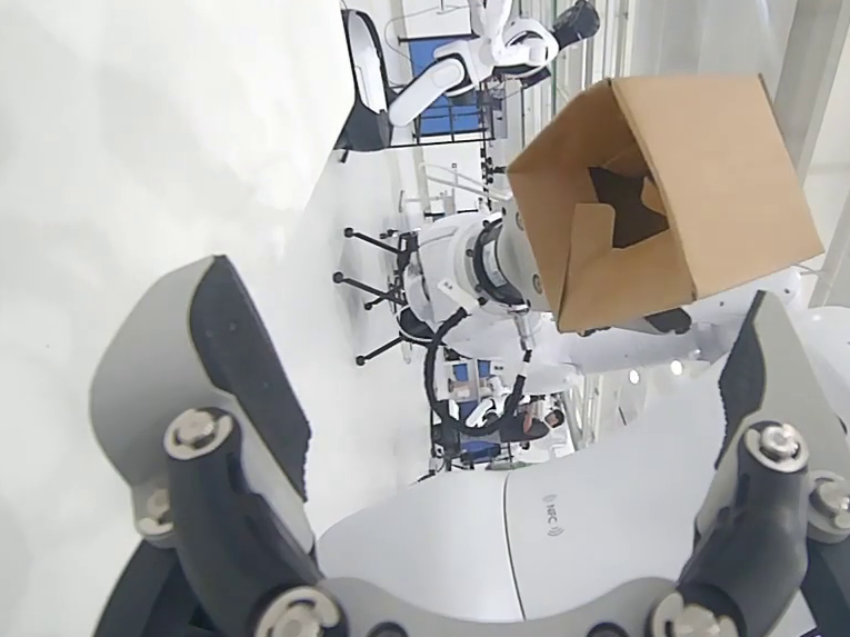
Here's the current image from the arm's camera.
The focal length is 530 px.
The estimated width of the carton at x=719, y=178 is 3 inches.
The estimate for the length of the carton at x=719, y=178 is 4 inches.
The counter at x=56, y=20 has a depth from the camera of 7 inches.
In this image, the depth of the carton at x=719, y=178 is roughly 7 inches.
